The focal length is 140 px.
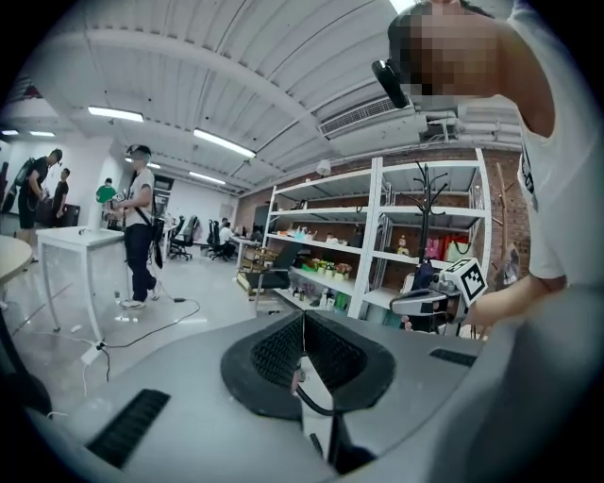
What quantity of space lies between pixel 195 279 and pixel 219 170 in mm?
3924

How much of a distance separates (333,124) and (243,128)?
69.46 inches

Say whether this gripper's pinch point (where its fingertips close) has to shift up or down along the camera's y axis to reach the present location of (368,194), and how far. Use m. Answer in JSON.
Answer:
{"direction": "up", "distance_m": 0.742}

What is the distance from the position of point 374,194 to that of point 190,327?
7.435 ft

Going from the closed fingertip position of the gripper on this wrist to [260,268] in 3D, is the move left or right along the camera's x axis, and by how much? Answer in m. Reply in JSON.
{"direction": "left", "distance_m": 0.757}

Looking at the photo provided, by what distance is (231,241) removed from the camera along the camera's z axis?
14.360ft

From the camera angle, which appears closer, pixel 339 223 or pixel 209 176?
pixel 339 223

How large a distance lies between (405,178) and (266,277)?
2.08m

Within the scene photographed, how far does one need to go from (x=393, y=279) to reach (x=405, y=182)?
121.5cm

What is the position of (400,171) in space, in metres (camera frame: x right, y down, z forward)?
(0.966, -0.691, 1.182)

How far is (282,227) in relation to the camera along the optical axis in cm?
341.6

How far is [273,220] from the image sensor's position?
2852 millimetres

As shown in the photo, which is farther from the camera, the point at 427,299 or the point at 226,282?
the point at 226,282

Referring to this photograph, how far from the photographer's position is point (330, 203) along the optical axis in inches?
99.88

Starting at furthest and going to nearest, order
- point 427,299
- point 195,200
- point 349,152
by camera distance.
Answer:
point 195,200 > point 349,152 > point 427,299

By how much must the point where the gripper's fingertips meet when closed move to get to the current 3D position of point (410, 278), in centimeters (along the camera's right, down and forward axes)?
(91.8, 28.3, 94.5)

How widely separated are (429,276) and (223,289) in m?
2.67

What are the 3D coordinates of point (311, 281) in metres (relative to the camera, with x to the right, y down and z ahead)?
(0.149, 0.757, 2.542)

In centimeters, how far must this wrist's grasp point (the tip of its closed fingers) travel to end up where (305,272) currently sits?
184.5

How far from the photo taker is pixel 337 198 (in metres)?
2.44

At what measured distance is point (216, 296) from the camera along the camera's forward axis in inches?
73.12

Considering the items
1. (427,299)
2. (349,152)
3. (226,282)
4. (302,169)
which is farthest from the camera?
(302,169)

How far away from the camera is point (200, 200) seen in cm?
511.1

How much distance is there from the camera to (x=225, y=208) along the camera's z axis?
5.91m

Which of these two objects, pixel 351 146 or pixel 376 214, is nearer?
pixel 376 214

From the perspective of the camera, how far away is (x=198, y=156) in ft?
10.79

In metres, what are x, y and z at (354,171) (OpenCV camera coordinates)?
(0.888, -1.217, 2.285)
